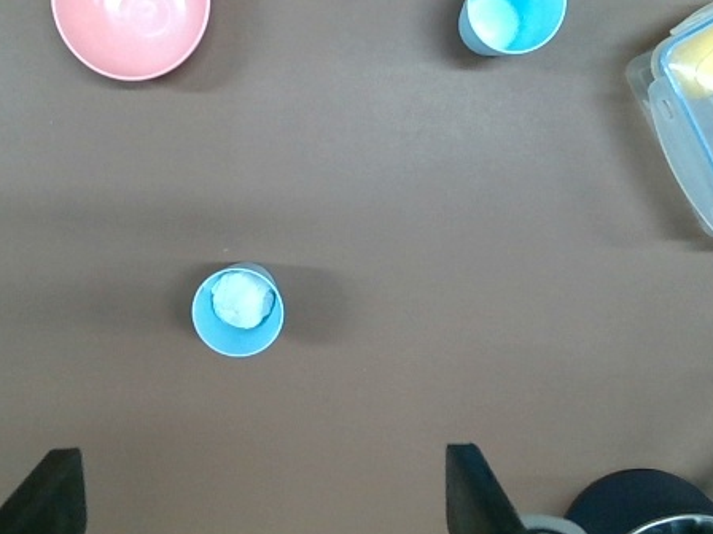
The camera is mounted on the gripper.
1. What's the z-distance of the surface at (66, 204) from the camera? A rough figure will do.
around 56 cm
2. How far is the surface at (66, 207) from where the picture was taken? A rough figure will do.
around 56 cm
3. How much is the distance from the surface at (126, 188) to the surface at (116, 58)? A rough figure will do.
around 12 cm
4. How far into the scene is the surface at (494, 385), counting from the camera? A rough figure will do.
around 62 cm
5. depth from camera for the surface at (107, 301)
A rough figure will do.
around 58 cm
